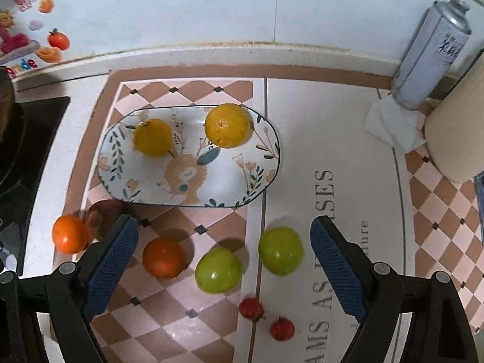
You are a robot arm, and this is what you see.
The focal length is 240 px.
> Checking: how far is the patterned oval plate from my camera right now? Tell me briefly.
Roughly 34.1 centimetres from the viewpoint.
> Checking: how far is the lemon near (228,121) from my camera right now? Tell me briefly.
Roughly 30.5 centimetres from the viewpoint.
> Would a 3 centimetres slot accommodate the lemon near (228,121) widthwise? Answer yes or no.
no
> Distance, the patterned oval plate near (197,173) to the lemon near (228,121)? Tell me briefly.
They're about 8.8 centimetres apart.
